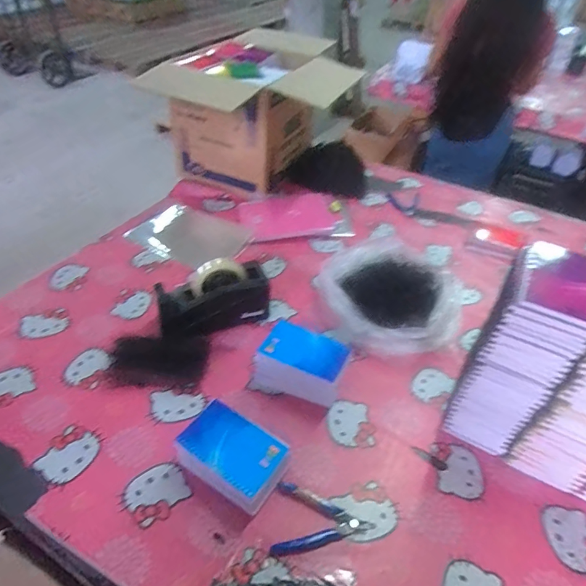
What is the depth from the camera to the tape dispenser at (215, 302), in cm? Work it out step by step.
Edges: (158, 316), (270, 288)
True size across the line of sight: about 20.6 cm
Size in pixels = sqrt((270 - 158)^2 + (316 - 288)^2) = 115 px
Focal length: about 430 px
Depth = focal length * true size / size in pixels = 430 * 20.6 / 115 = 77.0 cm
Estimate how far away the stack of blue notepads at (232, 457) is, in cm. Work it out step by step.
Edges: (189, 424), (276, 486)
True size across the line of sight: about 14.3 cm
Size in pixels = sqrt((276 - 189)^2 + (486 - 424)^2) = 107 px
Depth = focal length * true size / size in pixels = 430 * 14.3 / 107 = 57.5 cm
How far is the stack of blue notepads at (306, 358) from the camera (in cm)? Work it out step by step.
Edges: (256, 350), (340, 378)
True size across the line of sight: about 14.1 cm
Size in pixels = sqrt((340 - 256)^2 + (378 - 350)^2) = 89 px
Depth = focal length * true size / size in pixels = 430 * 14.1 / 89 = 68.1 cm
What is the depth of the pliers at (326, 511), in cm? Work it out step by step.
Edges: (269, 551), (372, 525)
True size across the line of sight: about 13.8 cm
Size in pixels = sqrt((372 - 269)^2 + (551 - 525)^2) = 106 px
Depth = focal length * true size / size in pixels = 430 * 13.8 / 106 = 56.0 cm
